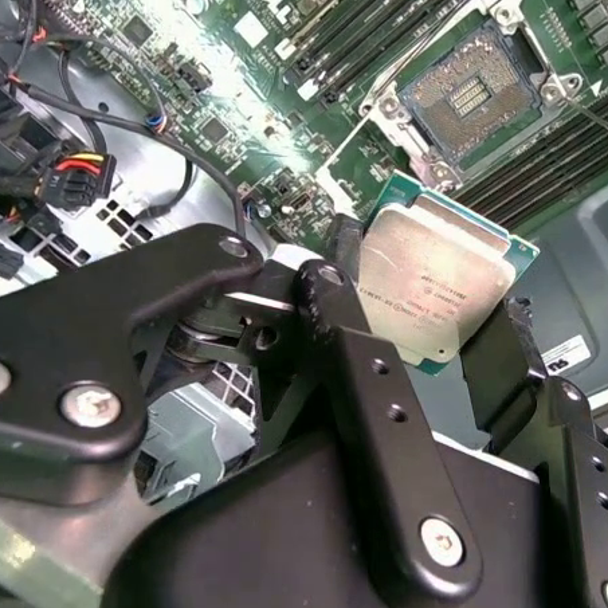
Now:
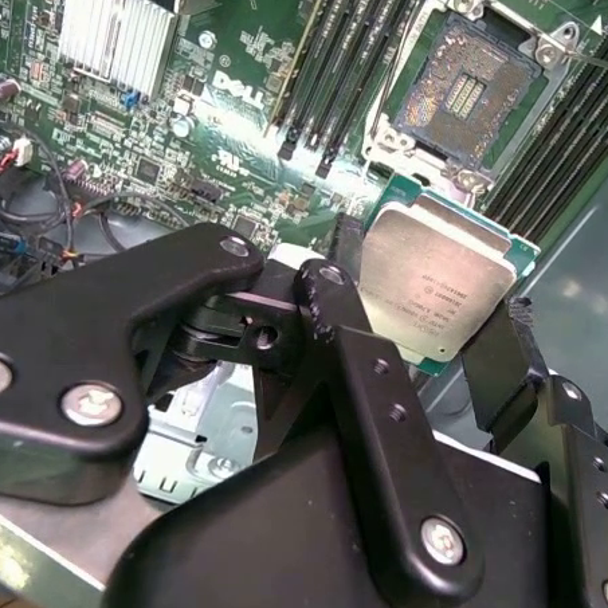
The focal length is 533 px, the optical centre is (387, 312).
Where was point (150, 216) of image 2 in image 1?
[119, 78]
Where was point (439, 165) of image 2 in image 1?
[423, 148]
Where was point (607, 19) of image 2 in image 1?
[605, 85]
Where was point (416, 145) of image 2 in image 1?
[411, 122]
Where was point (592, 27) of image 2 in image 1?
[592, 87]
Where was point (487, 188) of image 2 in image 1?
[455, 186]
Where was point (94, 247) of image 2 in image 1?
[42, 83]
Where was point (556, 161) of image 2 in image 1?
[519, 187]
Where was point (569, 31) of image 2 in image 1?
[574, 81]
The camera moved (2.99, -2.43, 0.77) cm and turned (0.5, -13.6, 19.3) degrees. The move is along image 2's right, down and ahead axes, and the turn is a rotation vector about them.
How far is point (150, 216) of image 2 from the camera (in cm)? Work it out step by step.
Same point in image 1: (119, 78)
Lens distortion: small
Without the rotation = (119, 78) rotated by (-0.5, 13.6, -19.3) degrees = (208, 177)
Parallax in x = 208 - 150 = 58 px
Pixels from centre = 208 - 387 = -179 px
Depth = (focal length · move right - pixels from centre · move ahead) / parallax = (533 · 2.99 - (-179) · 0.77) / 58 = (1593.67 - (-137.83)) / 58 = 1731.5 / 58 = 29.9 cm
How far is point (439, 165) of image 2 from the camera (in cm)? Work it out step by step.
Same point in image 1: (423, 148)
Lens distortion: small
Without the rotation = (423, 148) rotated by (-0.5, 13.6, -19.3) degrees = (493, 123)
Parallax in x = 493 - 439 = 54 px
Pixels from centre = 493 - 387 = 106 px
Depth = (focal length · move right - pixels from centre · move ahead) / parallax = (533 · 2.99 - 106 · 0.77) / 54 = (1593.67 - 81.62) / 54 = 1512.05 / 54 = 28.0 cm
